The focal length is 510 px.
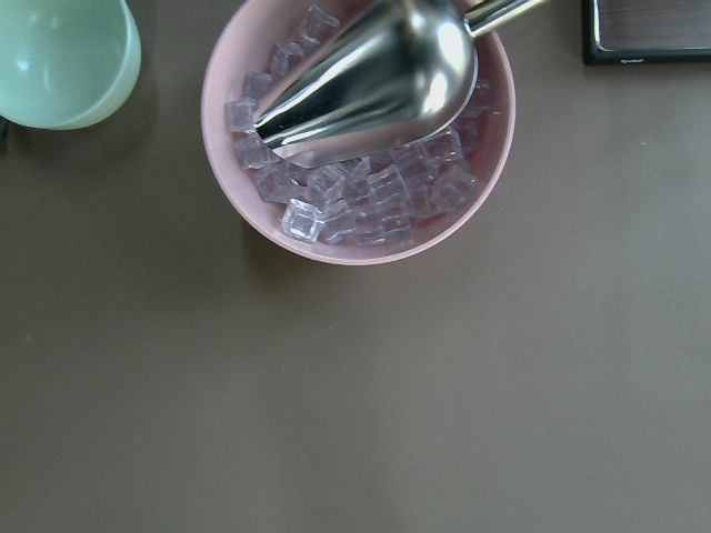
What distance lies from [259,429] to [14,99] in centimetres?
32.9

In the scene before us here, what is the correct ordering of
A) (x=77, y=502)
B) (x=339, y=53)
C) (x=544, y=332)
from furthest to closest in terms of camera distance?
(x=77, y=502) → (x=544, y=332) → (x=339, y=53)

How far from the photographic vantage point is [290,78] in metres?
0.339

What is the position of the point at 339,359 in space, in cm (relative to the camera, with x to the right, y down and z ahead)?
(-1.4, 7.7, 41.6)

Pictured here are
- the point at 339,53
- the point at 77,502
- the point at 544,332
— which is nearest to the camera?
the point at 339,53

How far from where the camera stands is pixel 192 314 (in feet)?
1.402

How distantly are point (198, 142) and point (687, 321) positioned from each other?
415 millimetres

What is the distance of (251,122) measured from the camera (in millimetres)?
351

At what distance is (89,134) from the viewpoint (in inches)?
17.31

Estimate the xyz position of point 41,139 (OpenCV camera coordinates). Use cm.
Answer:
(-27.3, -10.9, 44.4)

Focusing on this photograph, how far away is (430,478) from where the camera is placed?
0.407 meters

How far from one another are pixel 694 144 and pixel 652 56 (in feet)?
0.250

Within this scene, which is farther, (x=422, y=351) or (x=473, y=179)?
(x=422, y=351)

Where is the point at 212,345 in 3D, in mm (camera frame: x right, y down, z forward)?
(-119, 67, 425)

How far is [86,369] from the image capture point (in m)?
0.434

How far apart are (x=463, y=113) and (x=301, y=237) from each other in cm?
14.1

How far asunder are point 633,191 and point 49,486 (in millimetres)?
538

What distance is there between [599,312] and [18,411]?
489 millimetres

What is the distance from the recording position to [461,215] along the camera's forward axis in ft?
1.061

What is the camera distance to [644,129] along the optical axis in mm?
401

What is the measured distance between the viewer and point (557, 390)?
40.1 cm

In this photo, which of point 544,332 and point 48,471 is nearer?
point 544,332
